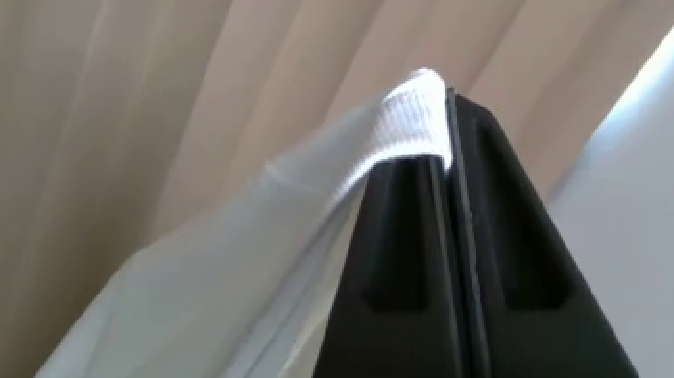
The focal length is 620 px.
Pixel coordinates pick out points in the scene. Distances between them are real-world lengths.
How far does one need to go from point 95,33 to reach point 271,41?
0.22m

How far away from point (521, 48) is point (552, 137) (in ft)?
0.54

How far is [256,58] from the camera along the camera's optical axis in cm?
81.7

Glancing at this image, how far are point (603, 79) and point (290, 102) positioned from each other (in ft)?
1.43

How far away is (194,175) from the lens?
0.94 m

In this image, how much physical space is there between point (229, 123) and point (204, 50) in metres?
0.11

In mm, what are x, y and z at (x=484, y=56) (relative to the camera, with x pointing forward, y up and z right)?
(817, 178, 199)

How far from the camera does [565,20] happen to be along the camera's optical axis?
2.552ft

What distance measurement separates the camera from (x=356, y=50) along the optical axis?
810 mm

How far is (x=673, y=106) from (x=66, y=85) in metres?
0.80

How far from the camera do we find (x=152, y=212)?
3.230ft

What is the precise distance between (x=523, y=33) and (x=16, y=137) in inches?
27.52

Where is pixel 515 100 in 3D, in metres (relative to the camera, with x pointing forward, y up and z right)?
(0.861, 0.125, 0.253)

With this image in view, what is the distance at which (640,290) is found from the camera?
2.696ft

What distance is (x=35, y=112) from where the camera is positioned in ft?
2.85

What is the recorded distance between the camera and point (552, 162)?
0.94m

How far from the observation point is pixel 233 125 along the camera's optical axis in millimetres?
885

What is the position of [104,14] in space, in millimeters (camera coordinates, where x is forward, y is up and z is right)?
(781, 215, -282)
